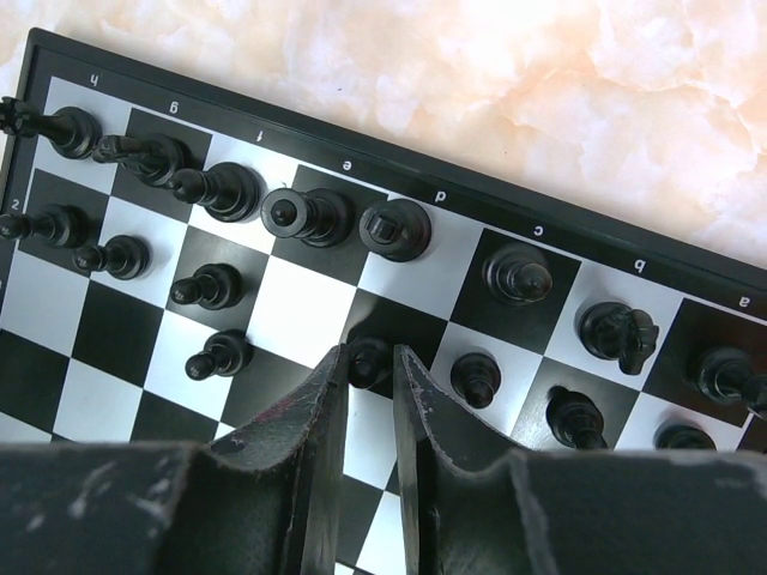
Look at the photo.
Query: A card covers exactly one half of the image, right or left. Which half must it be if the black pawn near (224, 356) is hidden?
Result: left
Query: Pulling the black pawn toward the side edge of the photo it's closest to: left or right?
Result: left
